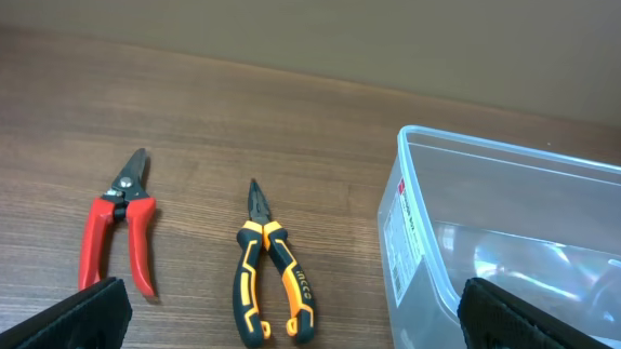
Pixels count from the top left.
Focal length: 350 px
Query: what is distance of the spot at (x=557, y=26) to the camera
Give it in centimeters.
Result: Depth: 56.4 centimeters.
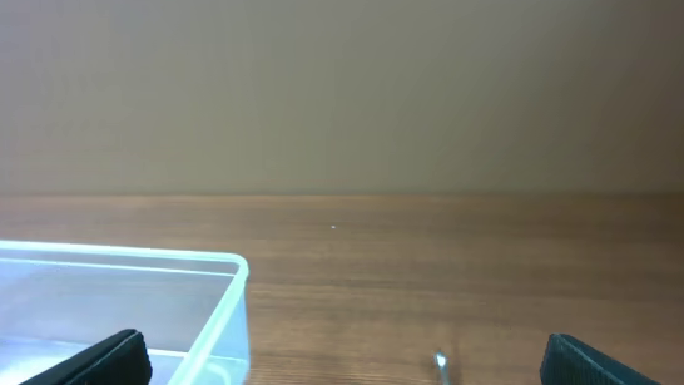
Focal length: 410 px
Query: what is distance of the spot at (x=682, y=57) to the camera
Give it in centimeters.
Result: Depth: 52.6 centimeters.
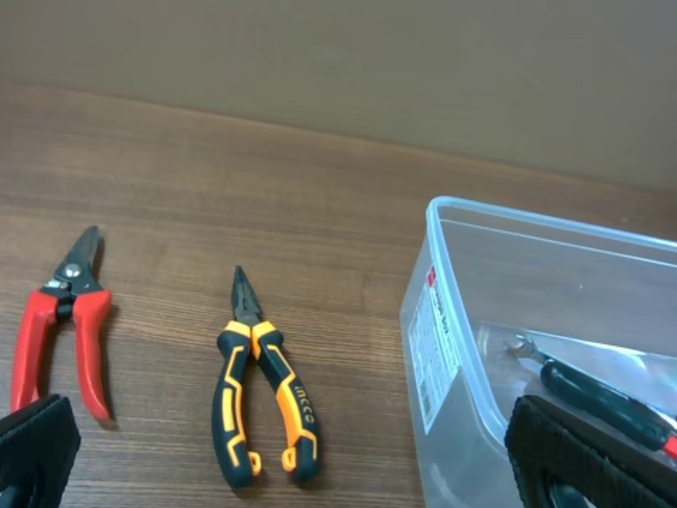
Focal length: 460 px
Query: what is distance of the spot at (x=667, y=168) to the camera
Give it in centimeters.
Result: Depth: 68.6 centimeters.
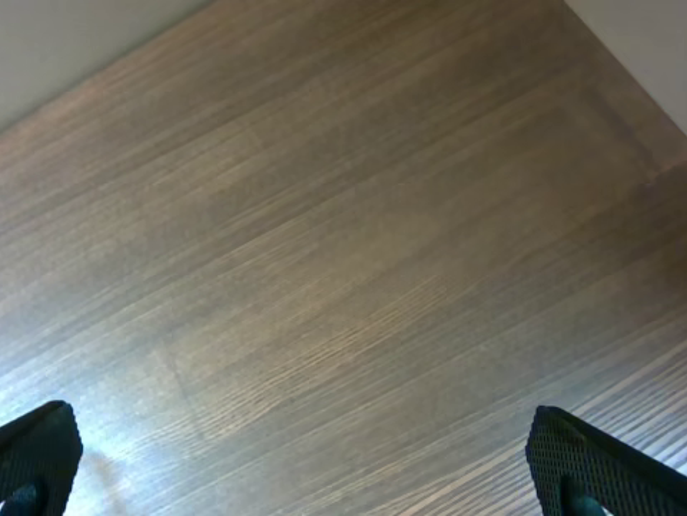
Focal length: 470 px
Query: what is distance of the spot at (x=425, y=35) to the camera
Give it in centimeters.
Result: Depth: 45.5 centimeters.
